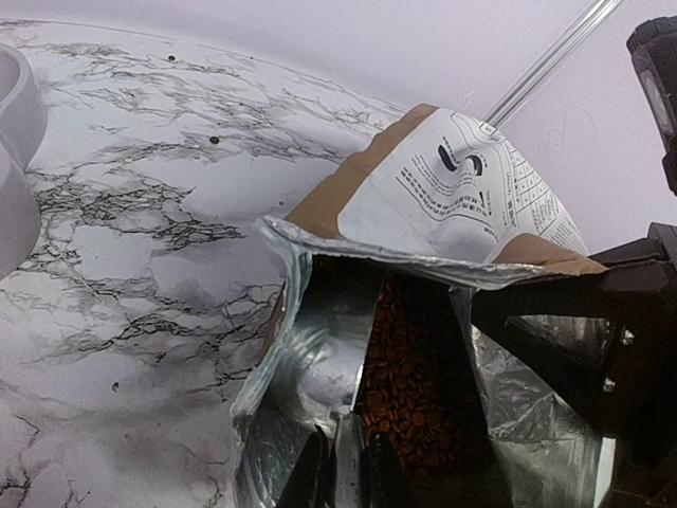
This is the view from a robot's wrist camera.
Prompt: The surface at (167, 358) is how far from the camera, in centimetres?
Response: It's about 18.2 cm away.

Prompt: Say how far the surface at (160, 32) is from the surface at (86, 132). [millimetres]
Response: That's roughly 248 mm.

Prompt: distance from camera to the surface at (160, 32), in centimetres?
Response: It's about 36.7 cm away.

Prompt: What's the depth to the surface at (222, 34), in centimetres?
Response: About 42.1 cm.

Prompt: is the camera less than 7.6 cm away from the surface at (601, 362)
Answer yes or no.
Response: no

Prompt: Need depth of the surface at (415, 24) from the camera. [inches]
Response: The depth is 19.7 in.

